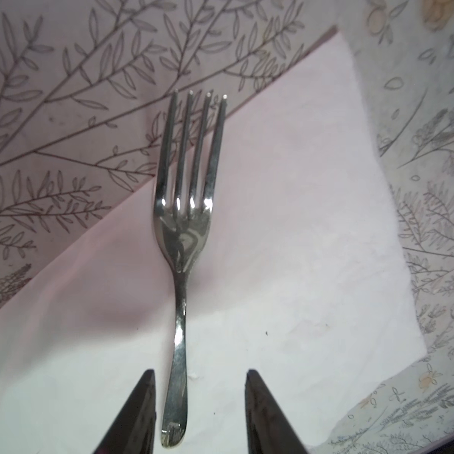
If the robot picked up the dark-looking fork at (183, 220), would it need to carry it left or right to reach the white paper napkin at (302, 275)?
right

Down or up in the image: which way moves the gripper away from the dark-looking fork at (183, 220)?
down

